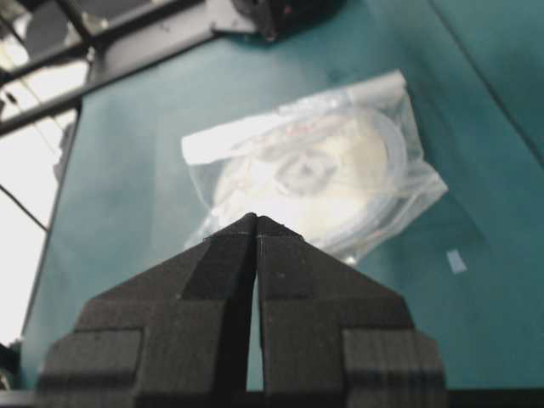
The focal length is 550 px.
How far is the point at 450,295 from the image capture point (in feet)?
1.185

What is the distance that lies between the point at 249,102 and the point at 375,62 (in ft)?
0.443

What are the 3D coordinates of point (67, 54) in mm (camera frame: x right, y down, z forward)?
(-304, -237, 835)

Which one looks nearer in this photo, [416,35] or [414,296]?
[414,296]

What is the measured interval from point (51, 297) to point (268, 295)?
48.1cm

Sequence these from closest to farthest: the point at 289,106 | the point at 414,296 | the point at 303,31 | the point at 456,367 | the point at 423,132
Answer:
the point at 456,367, the point at 414,296, the point at 423,132, the point at 289,106, the point at 303,31

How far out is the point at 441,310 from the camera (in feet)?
1.173

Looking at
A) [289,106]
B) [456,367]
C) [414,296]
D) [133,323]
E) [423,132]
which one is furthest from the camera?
[289,106]

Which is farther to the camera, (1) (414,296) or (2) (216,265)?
(1) (414,296)

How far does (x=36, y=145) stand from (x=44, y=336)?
0.307m

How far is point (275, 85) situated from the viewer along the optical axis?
1.909 ft

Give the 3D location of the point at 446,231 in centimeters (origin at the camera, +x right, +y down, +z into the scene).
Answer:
(12.6, 1.4, 39.1)

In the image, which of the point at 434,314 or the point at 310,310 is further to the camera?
the point at 434,314

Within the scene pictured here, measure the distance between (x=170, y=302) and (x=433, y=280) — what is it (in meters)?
0.313

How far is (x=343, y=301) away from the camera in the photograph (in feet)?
0.282

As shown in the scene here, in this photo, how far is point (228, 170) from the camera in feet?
1.726

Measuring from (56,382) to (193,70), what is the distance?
62.4 centimetres

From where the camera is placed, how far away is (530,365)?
1.034 ft

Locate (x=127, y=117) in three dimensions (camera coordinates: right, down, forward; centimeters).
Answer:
(-16.9, -11.3, 66.4)

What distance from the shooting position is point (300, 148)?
0.503 m

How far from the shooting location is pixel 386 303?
0.084 m

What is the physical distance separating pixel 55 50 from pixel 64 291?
0.480 m

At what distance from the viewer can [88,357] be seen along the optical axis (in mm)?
80
